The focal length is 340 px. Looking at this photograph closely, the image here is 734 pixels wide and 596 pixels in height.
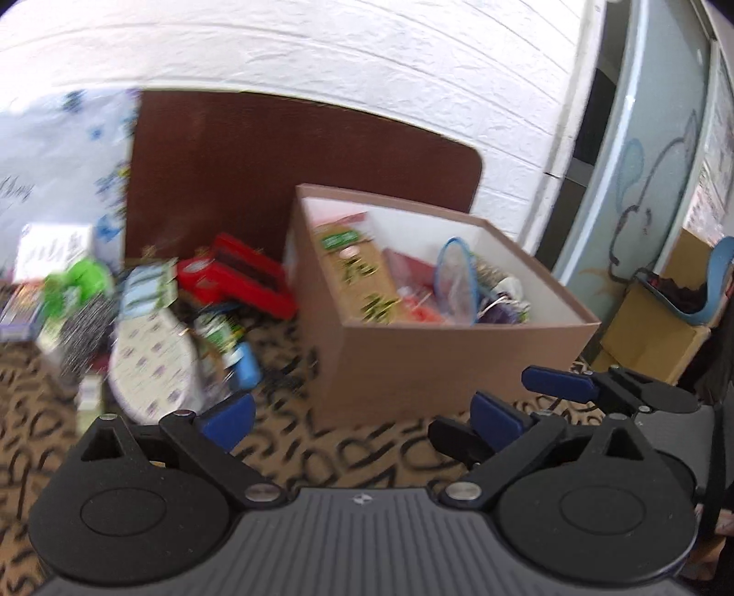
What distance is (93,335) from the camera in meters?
0.238

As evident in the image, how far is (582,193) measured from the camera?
68.8 cm

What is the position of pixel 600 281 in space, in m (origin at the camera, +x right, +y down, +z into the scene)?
(0.734, -0.090, 0.860)

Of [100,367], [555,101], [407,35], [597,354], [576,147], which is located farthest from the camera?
[597,354]

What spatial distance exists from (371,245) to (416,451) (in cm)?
21.2

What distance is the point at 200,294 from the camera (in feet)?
1.057

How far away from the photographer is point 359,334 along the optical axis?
0.695 ft

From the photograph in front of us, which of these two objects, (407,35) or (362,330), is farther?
(407,35)

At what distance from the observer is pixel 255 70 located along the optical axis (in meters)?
0.336

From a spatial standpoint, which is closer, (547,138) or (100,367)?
(100,367)

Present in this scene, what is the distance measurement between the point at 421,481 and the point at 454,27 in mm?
589

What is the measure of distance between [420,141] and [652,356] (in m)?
1.046

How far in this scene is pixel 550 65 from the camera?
446mm

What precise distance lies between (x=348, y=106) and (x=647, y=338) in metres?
1.133

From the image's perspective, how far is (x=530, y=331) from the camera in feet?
0.869

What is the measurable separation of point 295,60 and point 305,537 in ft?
1.547

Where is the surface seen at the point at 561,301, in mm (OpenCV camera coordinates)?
(248, -11, 371)

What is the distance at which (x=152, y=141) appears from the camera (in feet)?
1.021

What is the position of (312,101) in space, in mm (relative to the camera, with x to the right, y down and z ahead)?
(-60, -254, 355)

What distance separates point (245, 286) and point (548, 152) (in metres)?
0.624

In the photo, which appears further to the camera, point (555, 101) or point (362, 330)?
point (555, 101)

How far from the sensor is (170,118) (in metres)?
0.305

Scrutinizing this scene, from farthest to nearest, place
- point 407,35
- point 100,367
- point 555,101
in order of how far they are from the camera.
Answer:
1. point 555,101
2. point 407,35
3. point 100,367
